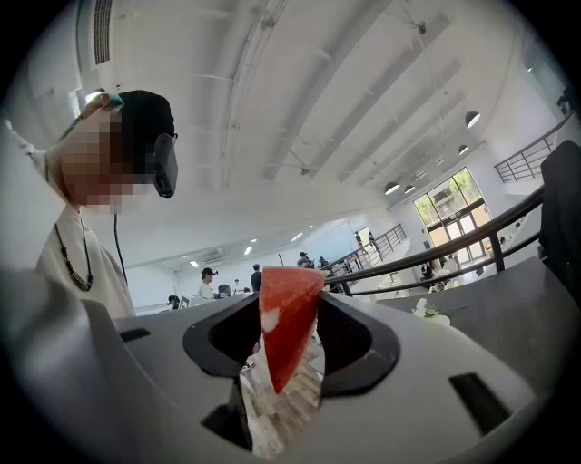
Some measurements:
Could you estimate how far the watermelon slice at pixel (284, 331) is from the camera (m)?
roughly 0.07 meters
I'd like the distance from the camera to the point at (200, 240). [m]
roughly 2.14 meters
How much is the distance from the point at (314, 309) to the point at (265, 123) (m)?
roughly 2.48 meters
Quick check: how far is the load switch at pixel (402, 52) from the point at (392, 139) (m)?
not in frame
